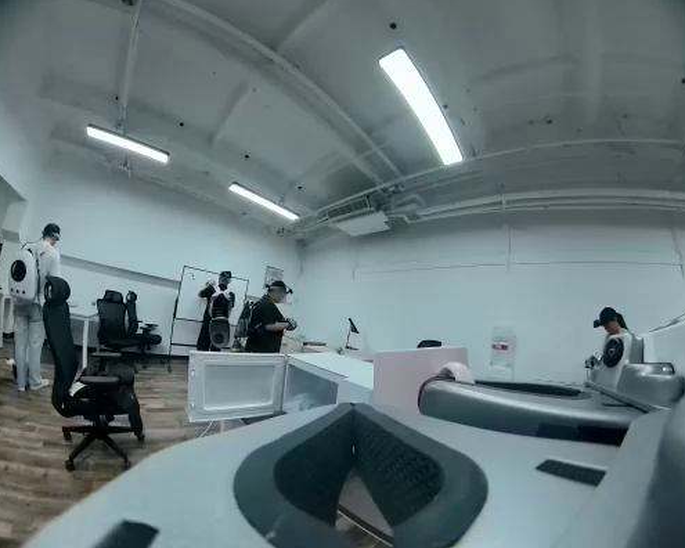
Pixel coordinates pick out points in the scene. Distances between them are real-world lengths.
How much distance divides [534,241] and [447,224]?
4.261 feet

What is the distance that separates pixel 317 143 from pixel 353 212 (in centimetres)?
117.8

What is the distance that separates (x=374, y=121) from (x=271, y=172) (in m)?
1.966

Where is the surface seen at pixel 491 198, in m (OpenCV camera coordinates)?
(1.766, -0.954, 2.147)

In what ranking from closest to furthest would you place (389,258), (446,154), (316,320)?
(446,154) < (389,258) < (316,320)

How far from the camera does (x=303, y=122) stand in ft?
7.987

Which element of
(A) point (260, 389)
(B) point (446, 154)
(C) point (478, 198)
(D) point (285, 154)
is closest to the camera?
(A) point (260, 389)

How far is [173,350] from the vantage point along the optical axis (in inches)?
120.82

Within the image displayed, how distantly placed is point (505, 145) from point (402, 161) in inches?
56.34

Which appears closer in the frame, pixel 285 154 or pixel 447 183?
pixel 447 183

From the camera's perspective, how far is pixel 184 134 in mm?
2414

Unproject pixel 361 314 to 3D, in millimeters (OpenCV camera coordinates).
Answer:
(349, 735, 3699)

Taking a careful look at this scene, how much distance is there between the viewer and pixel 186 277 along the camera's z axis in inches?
124.49

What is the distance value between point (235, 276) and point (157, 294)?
1589 millimetres

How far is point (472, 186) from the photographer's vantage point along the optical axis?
2634 millimetres

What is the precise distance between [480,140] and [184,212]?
4939 mm

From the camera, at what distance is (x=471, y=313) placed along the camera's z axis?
2.485m

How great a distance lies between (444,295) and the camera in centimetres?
280.6

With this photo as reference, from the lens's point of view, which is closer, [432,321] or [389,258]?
[432,321]

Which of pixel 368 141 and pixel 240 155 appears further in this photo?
pixel 240 155

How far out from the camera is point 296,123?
2.459 m

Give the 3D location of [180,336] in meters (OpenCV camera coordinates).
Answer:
(-2.910, 1.041, 3.105)

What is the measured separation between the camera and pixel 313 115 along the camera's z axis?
219.6cm
